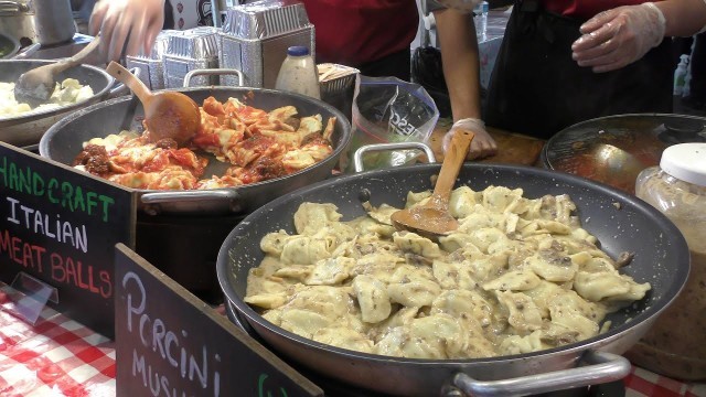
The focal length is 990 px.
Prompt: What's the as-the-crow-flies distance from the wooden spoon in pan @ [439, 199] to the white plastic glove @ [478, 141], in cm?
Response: Somewhere around 42.9 cm.

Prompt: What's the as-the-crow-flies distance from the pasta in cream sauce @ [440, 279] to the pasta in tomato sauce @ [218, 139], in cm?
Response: Somewhere around 54.0 cm.

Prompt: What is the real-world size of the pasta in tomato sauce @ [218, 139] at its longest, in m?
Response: 0.403 m end to end.

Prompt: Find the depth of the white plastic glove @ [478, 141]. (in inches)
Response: Close to 68.0 in.

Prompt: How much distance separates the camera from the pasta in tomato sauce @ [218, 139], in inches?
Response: Estimated at 62.2 in.

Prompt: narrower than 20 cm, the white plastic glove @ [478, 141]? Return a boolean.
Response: True

